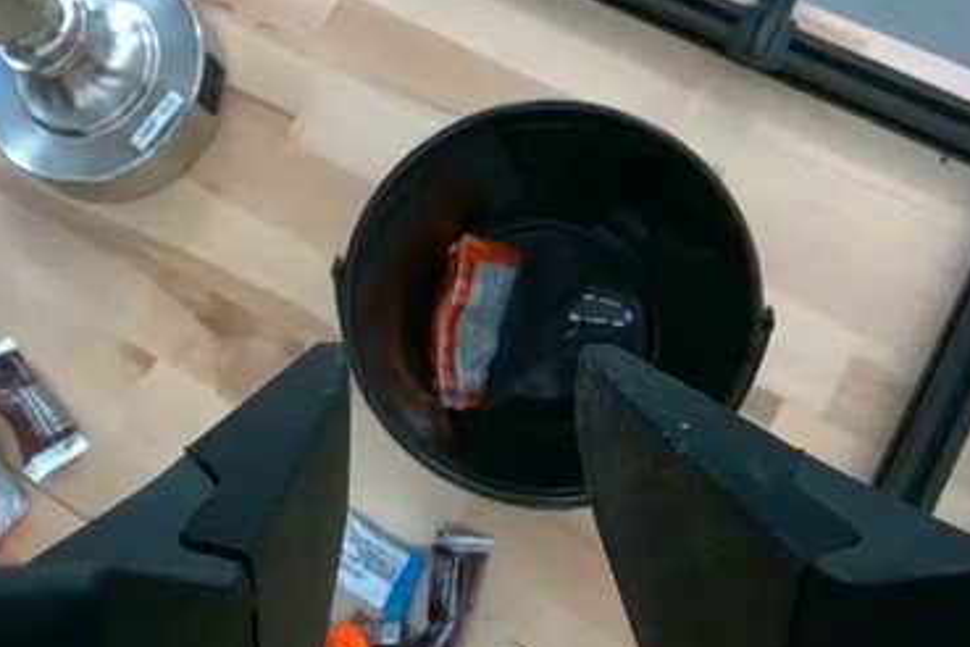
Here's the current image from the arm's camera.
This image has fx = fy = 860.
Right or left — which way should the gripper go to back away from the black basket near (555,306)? left
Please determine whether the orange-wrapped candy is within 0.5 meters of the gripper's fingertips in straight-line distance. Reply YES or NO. YES
